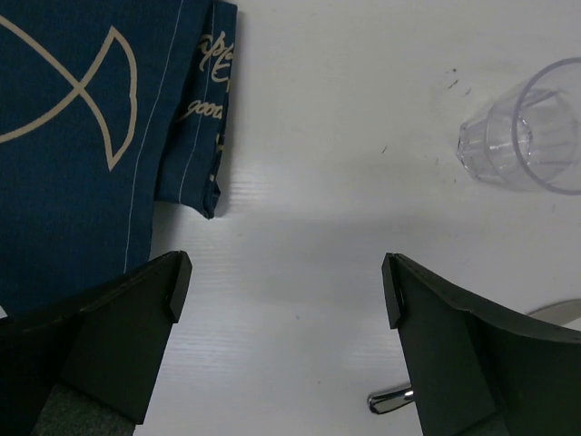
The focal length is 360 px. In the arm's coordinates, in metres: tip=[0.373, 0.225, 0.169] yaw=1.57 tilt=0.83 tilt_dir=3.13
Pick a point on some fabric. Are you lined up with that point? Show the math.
Fabric: at (95, 73)
Where the gripper would land, going straight down: (289, 230)
Gap right in the image ≈ -0.139 m
Gap up in the image ≈ 0.116 m
Image right, in the arm's axes = (cos(yaw), sin(yaw)) = (cos(1.57), sin(1.57)) = (0.001, 1.000)
Image up, in the arm's axes = (-sin(yaw), cos(yaw)) = (-1.000, 0.001)
Move = gap right * image right + gap up * image up = -0.139 * (0.001, 1.000) + 0.116 * (-1.000, 0.001) = (-0.116, -0.139) m
Goal = tip + move = (0.373, 0.225) + (-0.116, -0.139) = (0.257, 0.086) m
Length of the move = sqrt((-0.116)^2 + (-0.139)^2) = 0.181 m
Lined up (within 0.02 m)? 0.181 >= 0.02, so no
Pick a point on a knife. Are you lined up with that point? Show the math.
Knife: at (384, 401)
Where the gripper would land, going straight down: (289, 230)
Gap right in the image ≈ 0.084 m
Gap up in the image ≈ -0.153 m
Image right, in the arm's axes = (cos(yaw), sin(yaw)) = (cos(1.57), sin(1.57)) = (0.001, 1.000)
Image up, in the arm's axes = (-sin(yaw), cos(yaw)) = (-1.000, 0.001)
Move = gap right * image right + gap up * image up = 0.084 * (0.001, 1.000) + (-0.153) * (-1.000, 0.001) = (0.153, 0.084) m
Goal = tip + move = (0.373, 0.225) + (0.153, 0.084) = (0.526, 0.309) m
Length of the move = sqrt(0.153^2 + 0.084^2) = 0.175 m
Lined up (within 0.02 m)? 0.175 >= 0.02, so no
